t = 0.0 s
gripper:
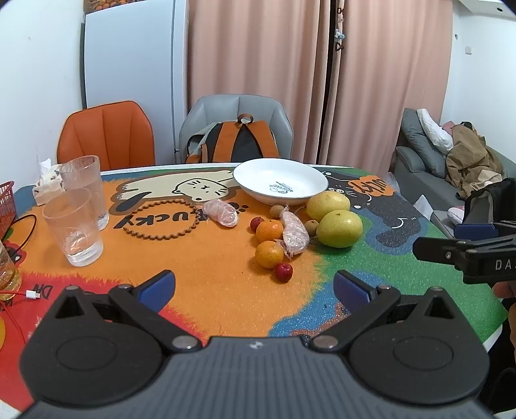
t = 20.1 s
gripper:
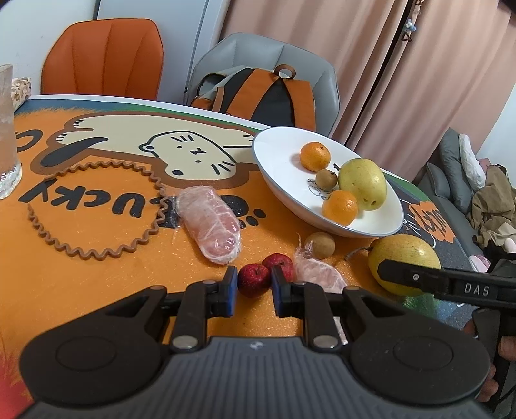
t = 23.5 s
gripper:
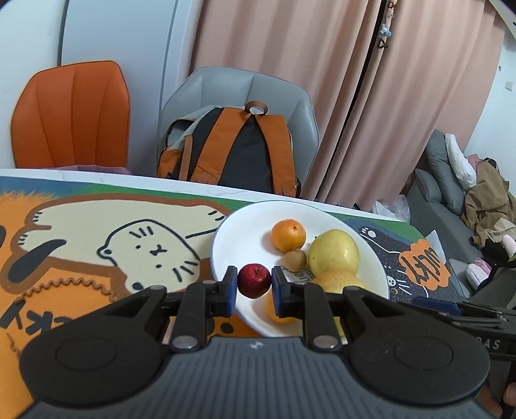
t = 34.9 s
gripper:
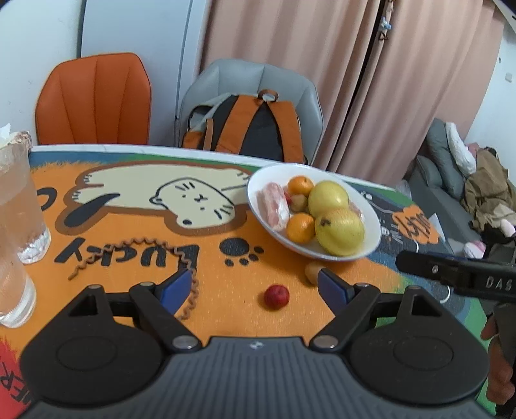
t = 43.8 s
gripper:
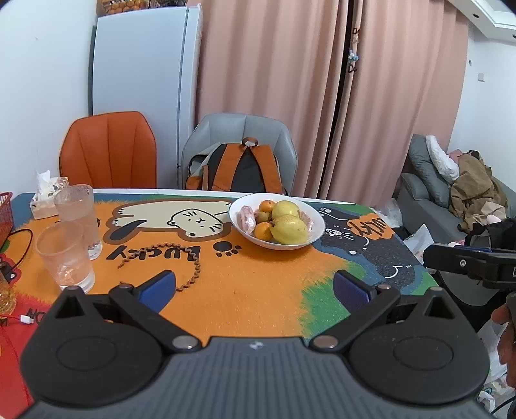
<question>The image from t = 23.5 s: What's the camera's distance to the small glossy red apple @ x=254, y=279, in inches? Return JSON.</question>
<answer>{"result_in": 5.4}</answer>
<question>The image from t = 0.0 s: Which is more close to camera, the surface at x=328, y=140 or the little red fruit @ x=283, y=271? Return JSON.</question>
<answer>{"result": "little red fruit @ x=283, y=271"}</answer>
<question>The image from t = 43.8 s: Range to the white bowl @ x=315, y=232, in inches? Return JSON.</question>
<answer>{"result_in": 19.7}</answer>
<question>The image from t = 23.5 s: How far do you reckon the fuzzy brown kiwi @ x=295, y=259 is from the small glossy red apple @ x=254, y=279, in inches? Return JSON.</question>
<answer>{"result_in": 5.6}</answer>
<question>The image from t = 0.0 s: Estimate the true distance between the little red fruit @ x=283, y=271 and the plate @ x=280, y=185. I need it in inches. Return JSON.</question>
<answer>{"result_in": 11.1}</answer>
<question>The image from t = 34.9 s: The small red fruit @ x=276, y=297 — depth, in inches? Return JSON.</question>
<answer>{"result_in": 9.2}</answer>
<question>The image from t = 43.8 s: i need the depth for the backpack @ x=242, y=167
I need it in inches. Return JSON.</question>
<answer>{"result_in": 35.6}</answer>
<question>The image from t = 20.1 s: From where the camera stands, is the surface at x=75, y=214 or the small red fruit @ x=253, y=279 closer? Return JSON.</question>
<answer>{"result": "small red fruit @ x=253, y=279"}</answer>
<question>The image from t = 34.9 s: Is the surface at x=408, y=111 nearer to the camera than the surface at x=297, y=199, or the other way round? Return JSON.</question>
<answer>{"result": "surface at x=297, y=199"}</answer>
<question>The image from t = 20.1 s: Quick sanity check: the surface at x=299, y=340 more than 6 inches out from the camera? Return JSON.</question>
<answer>{"result": false}</answer>
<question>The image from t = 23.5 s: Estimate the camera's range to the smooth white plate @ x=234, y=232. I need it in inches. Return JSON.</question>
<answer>{"result_in": 10.8}</answer>
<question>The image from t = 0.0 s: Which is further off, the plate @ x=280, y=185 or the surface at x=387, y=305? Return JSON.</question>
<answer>{"result": "plate @ x=280, y=185"}</answer>
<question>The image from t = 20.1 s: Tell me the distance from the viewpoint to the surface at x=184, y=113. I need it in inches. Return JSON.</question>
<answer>{"result_in": 14.7}</answer>
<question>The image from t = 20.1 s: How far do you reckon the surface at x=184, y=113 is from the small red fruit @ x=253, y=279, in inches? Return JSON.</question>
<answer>{"result_in": 13.3}</answer>
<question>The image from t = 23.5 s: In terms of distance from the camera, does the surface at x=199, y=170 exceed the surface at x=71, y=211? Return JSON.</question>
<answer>{"result": true}</answer>
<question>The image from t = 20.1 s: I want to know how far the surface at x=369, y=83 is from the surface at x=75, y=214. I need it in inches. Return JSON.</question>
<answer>{"result_in": 63.8}</answer>
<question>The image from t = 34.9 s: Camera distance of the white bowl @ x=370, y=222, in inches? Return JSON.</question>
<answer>{"result_in": 13.5}</answer>
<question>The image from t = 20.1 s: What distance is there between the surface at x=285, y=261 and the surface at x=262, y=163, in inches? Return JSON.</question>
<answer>{"result_in": 4.5}</answer>
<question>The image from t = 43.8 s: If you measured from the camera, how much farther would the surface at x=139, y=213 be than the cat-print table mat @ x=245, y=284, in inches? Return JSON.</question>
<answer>{"result_in": 5.5}</answer>
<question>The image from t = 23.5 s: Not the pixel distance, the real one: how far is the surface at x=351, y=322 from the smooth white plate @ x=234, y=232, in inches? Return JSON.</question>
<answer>{"result_in": 8.1}</answer>
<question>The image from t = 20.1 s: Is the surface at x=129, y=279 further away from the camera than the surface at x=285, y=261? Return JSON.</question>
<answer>{"result": false}</answer>
